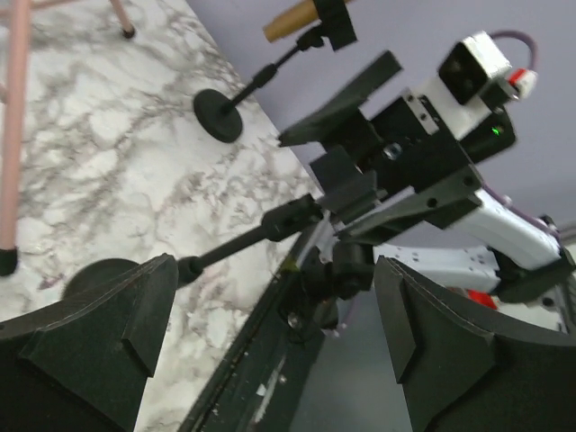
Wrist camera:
- pixel (556, 280)–pixel (39, 322) distance (meters): 0.60
- sensor-to-pixel (246, 109) distance (meters): 0.76
- depth of pixel (93, 292) (meters): 0.10
- nearer item, pixel (540, 127) vs pixel (39, 322): pixel (39, 322)
- farther of pixel (556, 280) and pixel (153, 43): pixel (153, 43)
